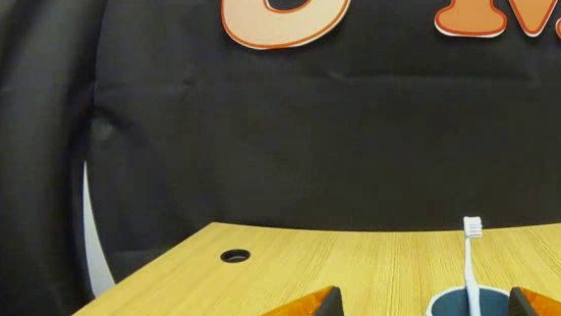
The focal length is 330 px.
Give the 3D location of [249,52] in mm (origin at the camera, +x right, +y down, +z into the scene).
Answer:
(-73, -222, 605)

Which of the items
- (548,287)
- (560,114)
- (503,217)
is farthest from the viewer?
(503,217)

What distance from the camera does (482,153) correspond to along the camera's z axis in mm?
488

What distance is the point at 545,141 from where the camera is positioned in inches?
17.03

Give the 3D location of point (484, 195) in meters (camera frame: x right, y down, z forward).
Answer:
(0.368, 0.082, 0.509)

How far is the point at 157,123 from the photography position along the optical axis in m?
0.699

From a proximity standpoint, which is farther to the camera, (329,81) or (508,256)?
(329,81)

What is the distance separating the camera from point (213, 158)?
697 mm

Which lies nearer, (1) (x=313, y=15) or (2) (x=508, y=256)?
(2) (x=508, y=256)

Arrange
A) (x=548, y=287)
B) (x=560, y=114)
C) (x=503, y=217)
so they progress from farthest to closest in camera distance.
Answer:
(x=503, y=217) > (x=560, y=114) > (x=548, y=287)

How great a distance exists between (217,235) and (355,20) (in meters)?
0.550

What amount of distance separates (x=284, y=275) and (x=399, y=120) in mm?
354

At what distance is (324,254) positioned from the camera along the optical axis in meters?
0.559

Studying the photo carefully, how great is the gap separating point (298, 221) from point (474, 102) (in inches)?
17.24

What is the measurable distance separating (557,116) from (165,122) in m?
0.792

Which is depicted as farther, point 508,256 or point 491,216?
point 491,216

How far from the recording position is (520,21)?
385 millimetres

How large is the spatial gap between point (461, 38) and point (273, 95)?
35.7 centimetres

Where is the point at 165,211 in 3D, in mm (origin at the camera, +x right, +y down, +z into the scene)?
(-283, 134, 732)

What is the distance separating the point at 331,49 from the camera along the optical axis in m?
0.539

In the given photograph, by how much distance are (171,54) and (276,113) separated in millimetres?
300

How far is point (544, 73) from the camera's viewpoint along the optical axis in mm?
398

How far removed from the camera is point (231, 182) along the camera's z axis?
700 mm
